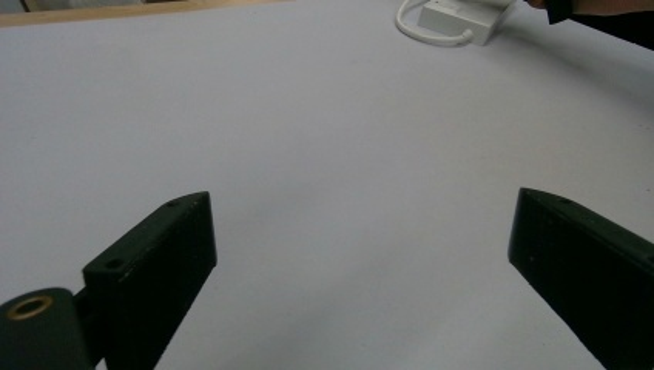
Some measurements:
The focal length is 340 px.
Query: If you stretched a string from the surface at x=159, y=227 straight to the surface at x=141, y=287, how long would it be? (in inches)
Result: 0.6
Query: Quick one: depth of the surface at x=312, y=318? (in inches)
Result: 6.1
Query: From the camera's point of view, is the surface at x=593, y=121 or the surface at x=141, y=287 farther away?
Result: surface at x=593, y=121
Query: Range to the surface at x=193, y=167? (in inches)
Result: 8.4
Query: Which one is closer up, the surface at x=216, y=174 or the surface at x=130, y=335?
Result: surface at x=130, y=335
